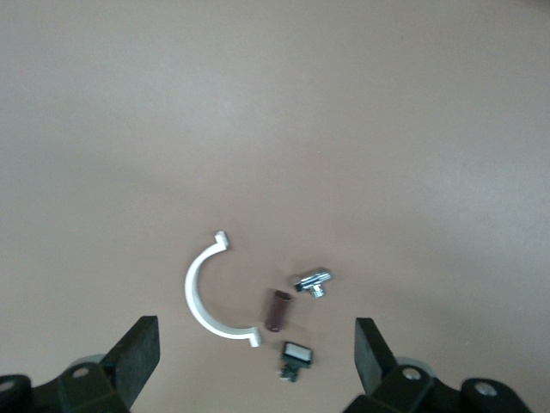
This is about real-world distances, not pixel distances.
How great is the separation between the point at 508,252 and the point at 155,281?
0.577 m

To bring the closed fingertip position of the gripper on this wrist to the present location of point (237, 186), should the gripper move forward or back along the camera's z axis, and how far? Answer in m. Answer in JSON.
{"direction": "forward", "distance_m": 0.377}

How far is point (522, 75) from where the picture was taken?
1.545ft

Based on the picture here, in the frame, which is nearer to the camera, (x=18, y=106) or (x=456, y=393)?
(x=456, y=393)

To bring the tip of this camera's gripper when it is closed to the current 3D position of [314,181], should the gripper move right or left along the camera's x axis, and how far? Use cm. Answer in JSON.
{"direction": "right", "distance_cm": 6.8}

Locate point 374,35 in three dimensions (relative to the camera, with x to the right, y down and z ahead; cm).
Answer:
(14.2, -25.7, 48.7)

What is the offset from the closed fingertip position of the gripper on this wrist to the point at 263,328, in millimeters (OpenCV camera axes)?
(-14, 140, 406)

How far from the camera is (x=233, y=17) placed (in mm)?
506

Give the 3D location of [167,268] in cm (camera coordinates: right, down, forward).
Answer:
(-19.1, 10.0, 57.6)

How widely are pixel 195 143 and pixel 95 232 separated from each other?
9.53 inches

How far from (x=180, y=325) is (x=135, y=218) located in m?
0.205

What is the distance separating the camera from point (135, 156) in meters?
0.555

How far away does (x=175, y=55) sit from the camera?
0.524m

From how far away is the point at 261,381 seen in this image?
58.5 centimetres

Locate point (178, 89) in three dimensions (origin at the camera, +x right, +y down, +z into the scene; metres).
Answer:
(-0.159, -0.194, 0.531)

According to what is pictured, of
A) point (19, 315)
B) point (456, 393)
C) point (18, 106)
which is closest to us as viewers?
point (456, 393)

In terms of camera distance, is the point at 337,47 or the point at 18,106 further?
the point at 18,106

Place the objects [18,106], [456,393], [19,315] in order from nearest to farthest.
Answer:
[456,393] → [18,106] → [19,315]

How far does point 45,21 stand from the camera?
1.773 ft

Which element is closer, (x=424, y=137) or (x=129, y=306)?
(x=424, y=137)

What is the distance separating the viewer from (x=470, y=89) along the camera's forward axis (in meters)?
0.481

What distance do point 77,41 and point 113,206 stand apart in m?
0.273

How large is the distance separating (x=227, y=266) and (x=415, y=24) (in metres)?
0.469

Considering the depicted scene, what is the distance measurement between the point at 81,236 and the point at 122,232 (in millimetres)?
80

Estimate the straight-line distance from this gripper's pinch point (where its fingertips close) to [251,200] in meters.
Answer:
0.387

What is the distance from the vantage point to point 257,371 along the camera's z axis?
58.3 cm

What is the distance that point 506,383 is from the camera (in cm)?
53.5
